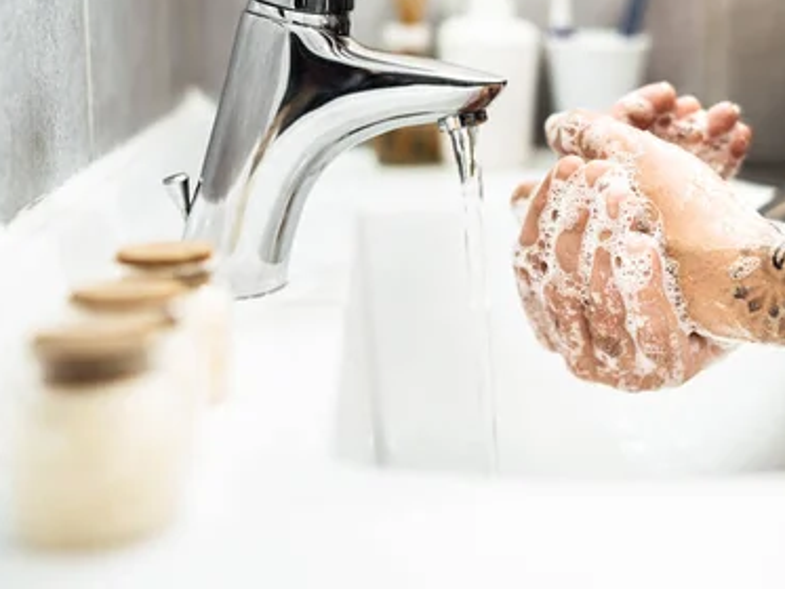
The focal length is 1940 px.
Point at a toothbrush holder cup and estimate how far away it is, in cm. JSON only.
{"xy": [594, 68], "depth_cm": 143.0}
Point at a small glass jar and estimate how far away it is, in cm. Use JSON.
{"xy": [99, 438], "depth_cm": 77.6}
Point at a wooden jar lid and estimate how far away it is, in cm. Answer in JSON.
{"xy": [95, 348], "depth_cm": 77.7}
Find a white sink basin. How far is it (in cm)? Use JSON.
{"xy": [619, 425], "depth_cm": 117.0}
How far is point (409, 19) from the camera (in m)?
1.418
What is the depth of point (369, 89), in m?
1.003
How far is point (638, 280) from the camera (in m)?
0.989
